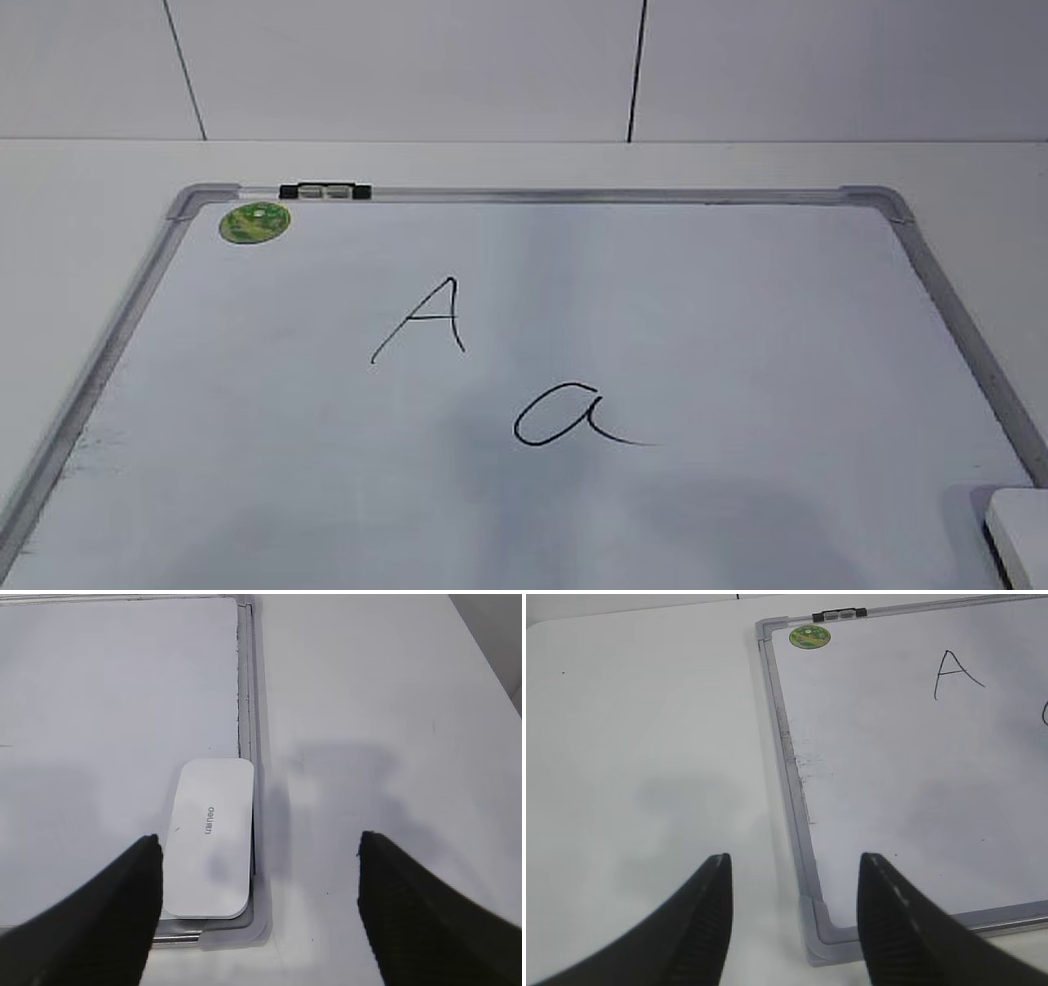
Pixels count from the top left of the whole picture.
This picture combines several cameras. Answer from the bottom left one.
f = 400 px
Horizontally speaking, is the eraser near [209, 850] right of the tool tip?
No

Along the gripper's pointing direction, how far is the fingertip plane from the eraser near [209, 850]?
That'd be 0.134 m.

